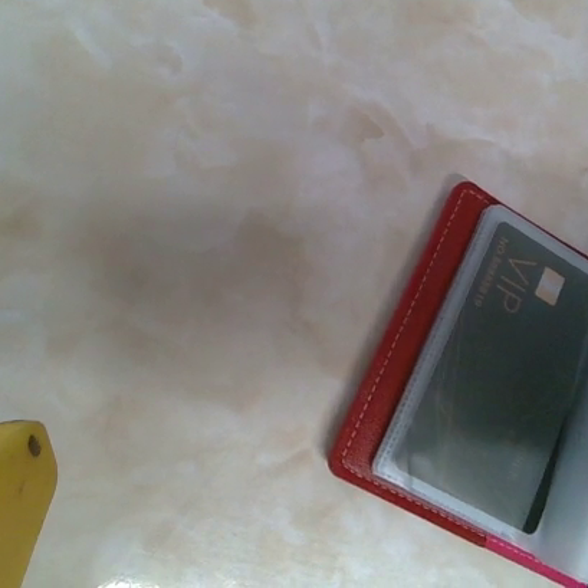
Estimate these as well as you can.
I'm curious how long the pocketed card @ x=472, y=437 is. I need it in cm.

9.5

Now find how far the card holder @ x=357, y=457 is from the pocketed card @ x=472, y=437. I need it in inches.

1.4

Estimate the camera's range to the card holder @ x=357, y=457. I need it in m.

0.174

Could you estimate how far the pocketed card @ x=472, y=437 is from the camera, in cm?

17.7

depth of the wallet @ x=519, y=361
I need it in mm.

183

